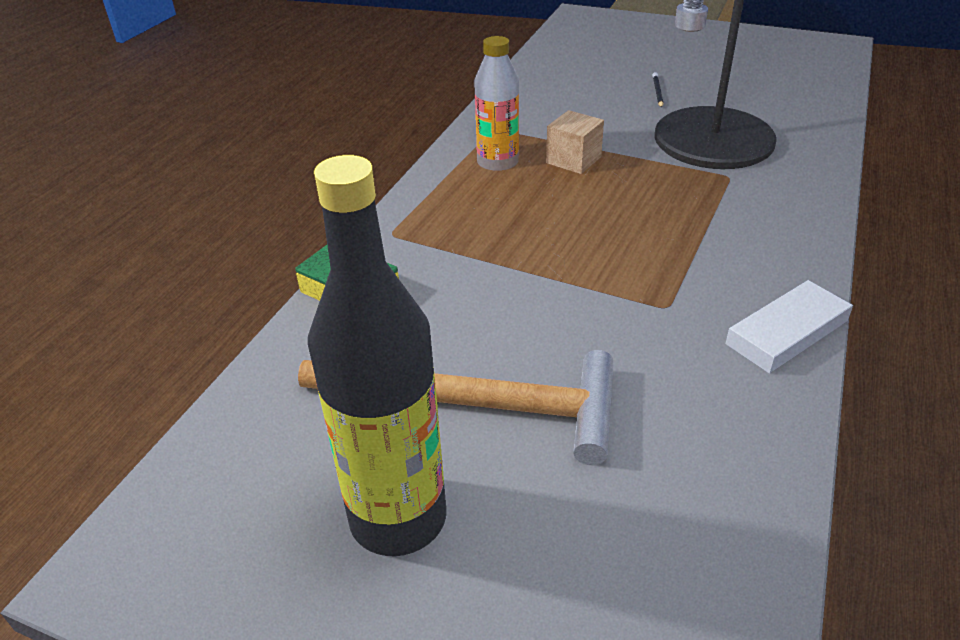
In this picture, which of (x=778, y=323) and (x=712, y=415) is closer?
(x=712, y=415)

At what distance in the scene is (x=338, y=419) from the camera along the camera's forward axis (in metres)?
0.496

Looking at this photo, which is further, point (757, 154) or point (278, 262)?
point (278, 262)

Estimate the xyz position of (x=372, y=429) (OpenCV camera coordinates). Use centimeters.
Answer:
(-6.7, 6.8, 49.2)

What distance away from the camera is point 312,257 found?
0.816 m

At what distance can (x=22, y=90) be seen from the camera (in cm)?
314.4

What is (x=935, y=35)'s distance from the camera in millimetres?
3182

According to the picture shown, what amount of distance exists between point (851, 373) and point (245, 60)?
2657mm

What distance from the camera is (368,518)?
1.826ft

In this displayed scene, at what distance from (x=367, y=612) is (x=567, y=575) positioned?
14.3cm

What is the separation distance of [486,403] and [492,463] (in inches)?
2.21

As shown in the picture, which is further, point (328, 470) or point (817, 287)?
point (817, 287)

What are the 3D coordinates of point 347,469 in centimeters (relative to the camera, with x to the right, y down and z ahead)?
(-8.9, 10.0, 52.9)

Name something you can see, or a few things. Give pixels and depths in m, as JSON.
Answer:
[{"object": "bottle", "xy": [497, 107], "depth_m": 0.948}, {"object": "hammer", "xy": [535, 400], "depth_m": 0.670}]

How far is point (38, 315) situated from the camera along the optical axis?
2064 mm

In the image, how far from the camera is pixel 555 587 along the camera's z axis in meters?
0.560

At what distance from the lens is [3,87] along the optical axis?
3171mm

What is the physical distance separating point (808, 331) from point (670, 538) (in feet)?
0.854
